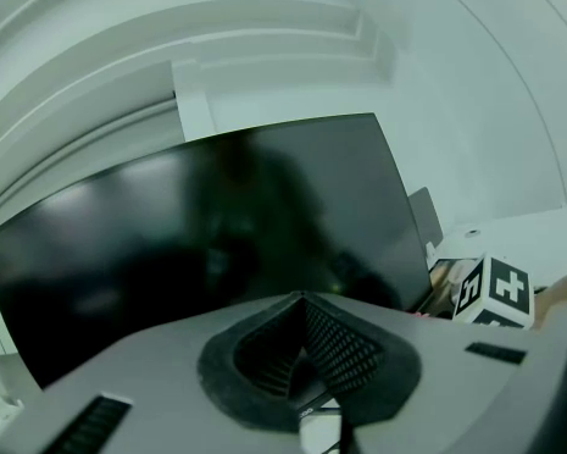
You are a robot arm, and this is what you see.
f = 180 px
In this image, the depth of the spot at pixel 215,73 is roughly 49 centimeters.
From the viewpoint of this photo, the spot at pixel 185,61 is 45 centimeters away.
The distance between the lens and the spot at pixel 363,44 is 58 centimeters.
The estimated distance from the spot at pixel 372,126 to the spot at pixel 363,44 is 85 centimeters.
The spot at pixel 404,250 sits 25 centimeters from the camera.
